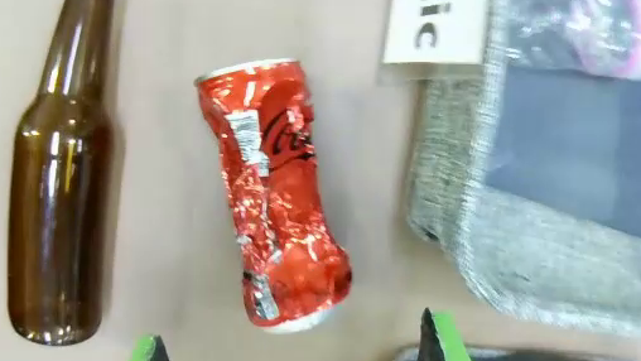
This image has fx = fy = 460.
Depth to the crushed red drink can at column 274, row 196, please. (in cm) 20.5 cm
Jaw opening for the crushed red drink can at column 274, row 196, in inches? 1.7 in
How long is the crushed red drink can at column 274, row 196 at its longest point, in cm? 12.1 cm
